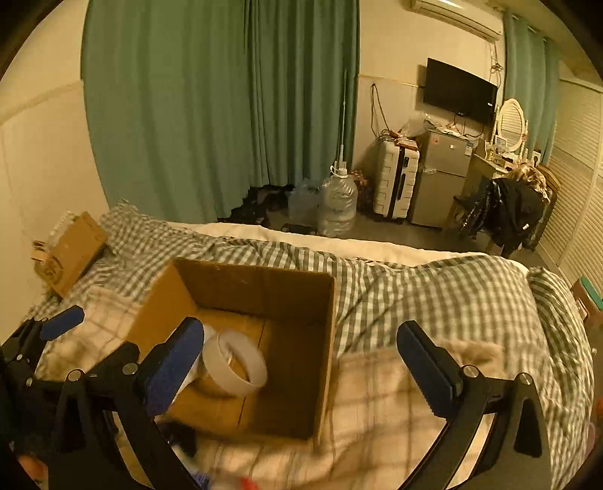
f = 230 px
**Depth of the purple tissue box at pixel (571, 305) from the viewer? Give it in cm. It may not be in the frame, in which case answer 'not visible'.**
not visible

